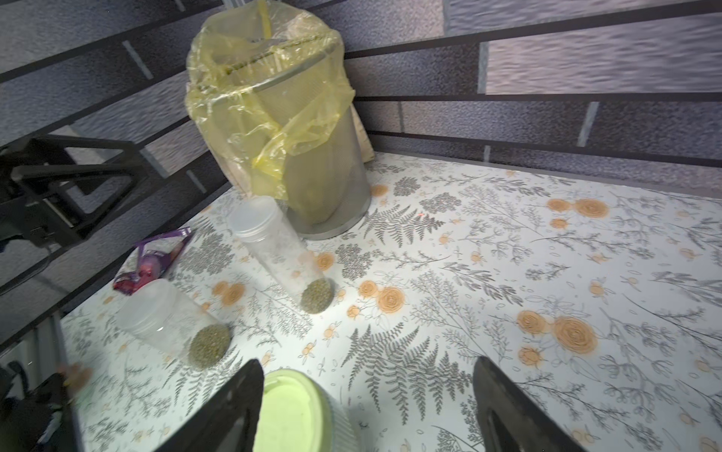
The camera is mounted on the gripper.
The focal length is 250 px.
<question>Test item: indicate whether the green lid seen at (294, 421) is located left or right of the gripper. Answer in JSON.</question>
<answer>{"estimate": "left"}</answer>
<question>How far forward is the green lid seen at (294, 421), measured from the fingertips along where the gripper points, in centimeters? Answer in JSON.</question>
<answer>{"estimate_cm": 3.9}</answer>
